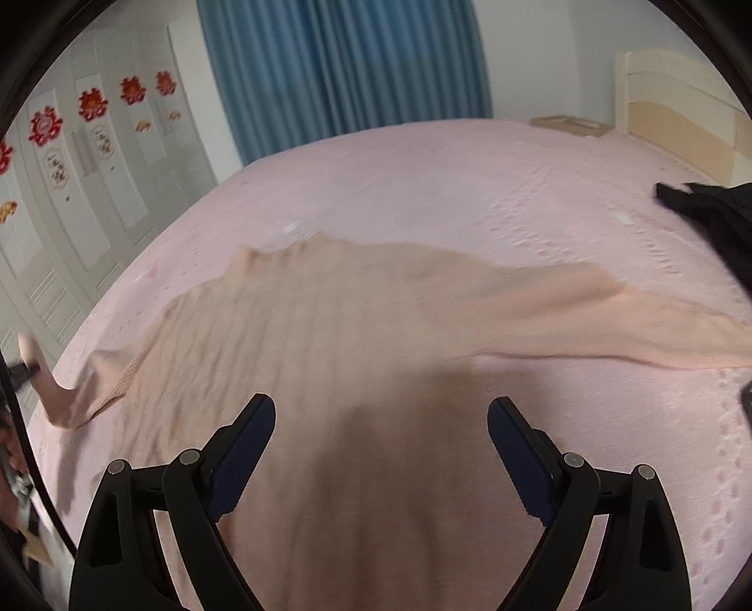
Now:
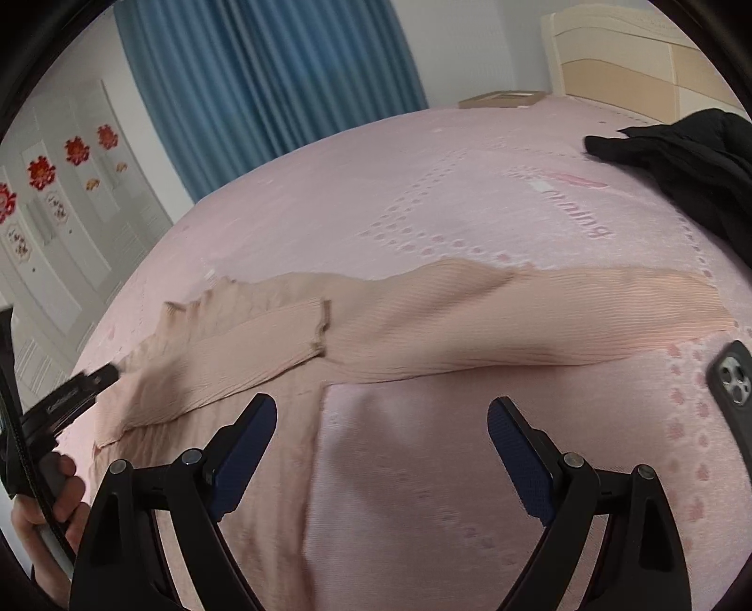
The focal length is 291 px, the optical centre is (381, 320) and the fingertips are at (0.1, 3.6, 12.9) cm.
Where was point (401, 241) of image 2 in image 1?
[516, 238]
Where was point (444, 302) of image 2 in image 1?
[578, 297]
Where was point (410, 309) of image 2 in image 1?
[554, 298]
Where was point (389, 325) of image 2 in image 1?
[534, 308]
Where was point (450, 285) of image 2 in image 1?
[587, 286]
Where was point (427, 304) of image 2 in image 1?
[567, 297]
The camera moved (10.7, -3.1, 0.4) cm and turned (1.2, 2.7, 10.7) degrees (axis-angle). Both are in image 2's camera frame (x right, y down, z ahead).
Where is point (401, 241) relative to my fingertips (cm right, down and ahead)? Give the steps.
Same point in image 1: (516, 238)
Lens distortion: too large to triangulate
Depth by eye ≈ 32.1 cm
Right of the camera ≈ 2.3 cm
Down from the camera ≈ -8.9 cm
From the fingertips = (right, down, depth) − fingertips = (2.3, -8.9, 32.1) − (0.1, 3.6, 12.9) = (2.2, -12.5, 19.2) cm
Is that point where the fingertips would close? no
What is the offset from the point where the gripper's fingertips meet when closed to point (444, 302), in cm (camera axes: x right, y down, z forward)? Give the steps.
Same point in image 1: (578, 297)
Lens distortion: too large to triangulate
Depth by eye ≈ 21.1 cm
Right of the camera = (x − centre x) × depth / focal length = (444 − 381) × 21.1 / 291 = 4.6 cm
Down from the camera = (y − centre y) × depth / focal length = (302 − 320) × 21.1 / 291 = -1.3 cm
From the fingertips = (right, down, depth) − fingertips = (4.6, -1.3, 21.1) − (0.1, 3.6, 12.9) = (4.5, -4.9, 8.2) cm
Is that point where the fingertips would close? no
